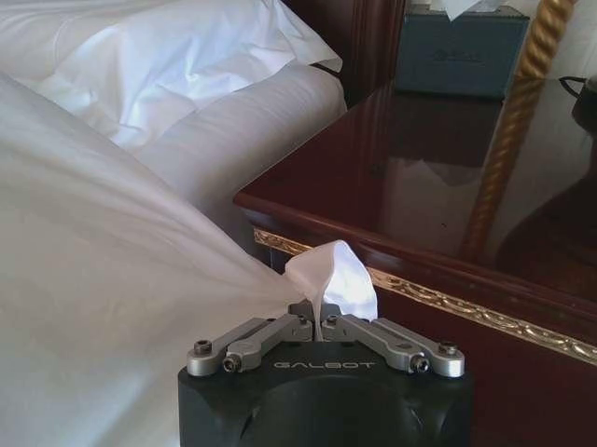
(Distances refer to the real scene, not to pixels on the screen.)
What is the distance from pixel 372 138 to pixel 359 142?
1.5 centimetres

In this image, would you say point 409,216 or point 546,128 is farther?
point 546,128

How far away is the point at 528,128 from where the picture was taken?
0.345m

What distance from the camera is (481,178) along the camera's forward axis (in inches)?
10.91

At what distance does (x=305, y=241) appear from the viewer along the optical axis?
0.247 m

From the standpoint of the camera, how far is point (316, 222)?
23.7 cm

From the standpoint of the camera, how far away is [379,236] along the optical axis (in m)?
0.224

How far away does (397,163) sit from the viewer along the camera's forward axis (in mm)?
296

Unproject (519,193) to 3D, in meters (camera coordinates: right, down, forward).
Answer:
(0.162, -0.024, 0.261)

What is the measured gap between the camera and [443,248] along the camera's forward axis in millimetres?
221

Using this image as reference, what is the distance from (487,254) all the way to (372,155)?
12.5cm

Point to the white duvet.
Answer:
(330, 275)

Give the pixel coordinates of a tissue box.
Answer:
[462,47]

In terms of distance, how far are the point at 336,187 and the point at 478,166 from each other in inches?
4.78

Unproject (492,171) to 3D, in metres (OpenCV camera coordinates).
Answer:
(0.155, -0.043, 0.284)

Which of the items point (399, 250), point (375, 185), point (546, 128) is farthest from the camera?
point (546, 128)

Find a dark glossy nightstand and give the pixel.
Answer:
[447, 186]

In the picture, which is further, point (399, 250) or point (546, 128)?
point (546, 128)

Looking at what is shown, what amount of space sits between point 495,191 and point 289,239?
15.4cm

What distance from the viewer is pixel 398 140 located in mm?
328
